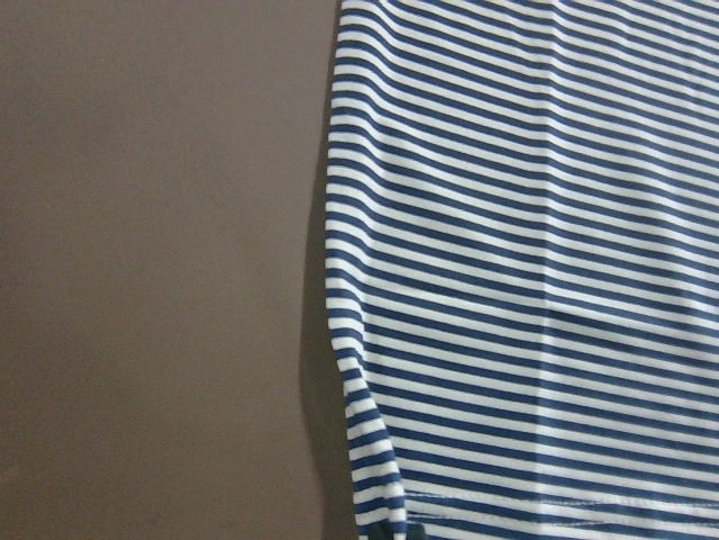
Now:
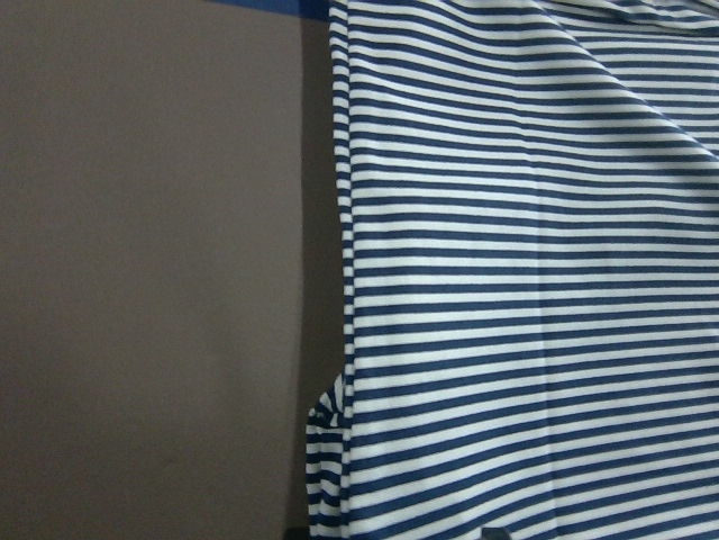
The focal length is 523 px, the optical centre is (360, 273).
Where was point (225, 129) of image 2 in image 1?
out of view
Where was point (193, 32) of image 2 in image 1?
out of view
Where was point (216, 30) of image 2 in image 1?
out of view
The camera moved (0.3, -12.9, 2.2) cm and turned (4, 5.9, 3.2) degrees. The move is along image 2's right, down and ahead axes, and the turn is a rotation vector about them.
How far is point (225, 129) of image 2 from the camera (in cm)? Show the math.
Same point in image 1: out of view, so can't triangulate
Depth by eye ~ 19.4 cm
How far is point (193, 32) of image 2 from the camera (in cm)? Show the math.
Same point in image 1: out of view, so can't triangulate
Depth by eye ~ 19.9 cm
